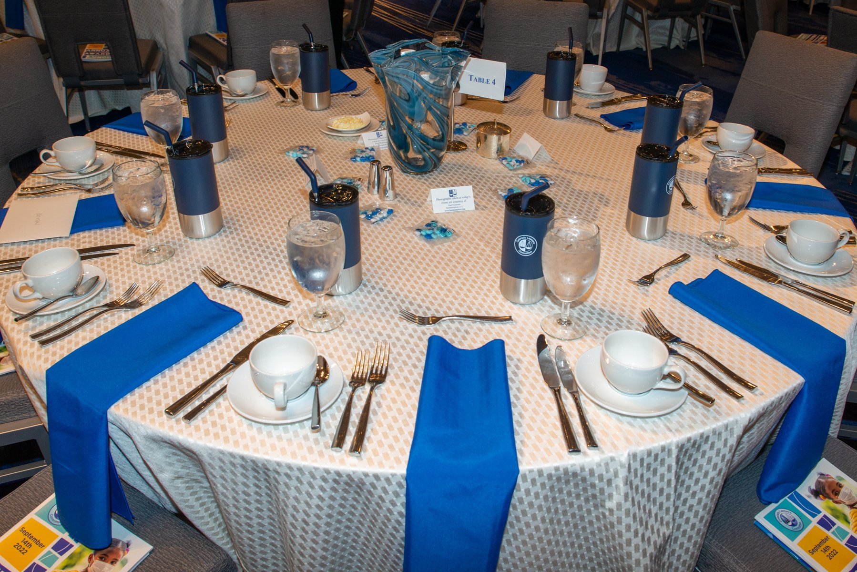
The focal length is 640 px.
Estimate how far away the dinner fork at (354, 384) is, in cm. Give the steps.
Edge pixels: (366, 349), (338, 451)
True size ~ 16.0 cm
Size in pixels = sqrt((366 - 338)**2 + (451 - 349)**2) = 106 px
Distance from the camera = focal length * true size / size in pixels = 640 * 16.0 / 106 = 96.6 cm
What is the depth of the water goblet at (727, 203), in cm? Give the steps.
Edge pixels: (736, 150), (719, 248)
True size ~ 19.4 cm
Size in pixels = sqrt((736 - 719)**2 + (248 - 150)**2) = 99 px
Distance from the camera = focal length * true size / size in pixels = 640 * 19.4 / 99 = 125.4 cm
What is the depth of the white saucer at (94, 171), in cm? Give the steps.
Edge pixels: (41, 173), (114, 157)
True size ~ 18.7 cm
Size in pixels = sqrt((114 - 41)**2 + (173 - 157)**2) = 75 px
Distance from the camera = focal length * true size / size in pixels = 640 * 18.7 / 75 = 159.6 cm
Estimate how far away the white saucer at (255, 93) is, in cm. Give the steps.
Edge pixels: (222, 96), (268, 88)
True size ~ 15.1 cm
Size in pixels = sqrt((268 - 222)**2 + (96 - 88)**2) = 47 px
Distance from the camera = focal length * true size / size in pixels = 640 * 15.1 / 47 = 205.6 cm
